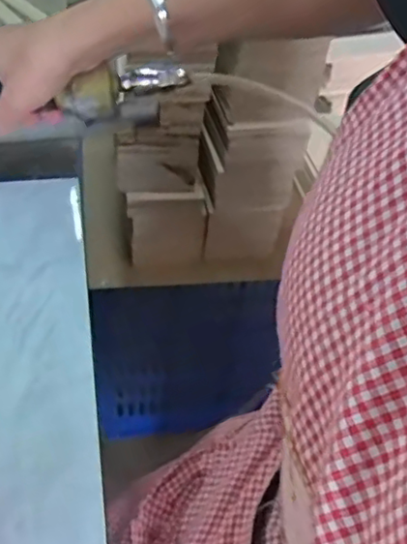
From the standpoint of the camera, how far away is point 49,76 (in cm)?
41.3

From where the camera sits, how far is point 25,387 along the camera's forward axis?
0.402m

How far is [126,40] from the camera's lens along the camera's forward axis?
0.415 metres

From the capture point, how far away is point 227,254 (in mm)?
866

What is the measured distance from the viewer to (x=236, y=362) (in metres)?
1.093

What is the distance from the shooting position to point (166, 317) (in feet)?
2.979

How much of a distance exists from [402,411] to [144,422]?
101.0 cm

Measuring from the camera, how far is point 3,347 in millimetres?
419

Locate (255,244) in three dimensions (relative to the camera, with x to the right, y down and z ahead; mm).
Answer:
(69, -41, 867)

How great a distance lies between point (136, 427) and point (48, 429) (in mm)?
766

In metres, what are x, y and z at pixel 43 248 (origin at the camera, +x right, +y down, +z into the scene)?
(-0.133, -0.019, 0.492)

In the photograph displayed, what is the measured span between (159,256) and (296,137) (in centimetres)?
24.6

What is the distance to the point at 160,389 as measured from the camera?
1.097 m

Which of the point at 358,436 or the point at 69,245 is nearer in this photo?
the point at 358,436

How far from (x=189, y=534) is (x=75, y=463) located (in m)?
0.079

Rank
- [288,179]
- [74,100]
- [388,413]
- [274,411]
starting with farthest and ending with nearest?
1. [288,179]
2. [74,100]
3. [274,411]
4. [388,413]

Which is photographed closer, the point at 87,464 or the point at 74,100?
the point at 87,464

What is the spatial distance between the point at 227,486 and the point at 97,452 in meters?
0.082

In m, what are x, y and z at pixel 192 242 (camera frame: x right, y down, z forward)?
(-0.017, -0.042, 0.844)

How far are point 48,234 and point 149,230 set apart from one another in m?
0.316

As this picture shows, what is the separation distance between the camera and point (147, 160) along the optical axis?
750 millimetres

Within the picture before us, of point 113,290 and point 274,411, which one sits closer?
point 274,411

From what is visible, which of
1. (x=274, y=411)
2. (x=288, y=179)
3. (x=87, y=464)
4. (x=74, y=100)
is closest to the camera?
(x=87, y=464)
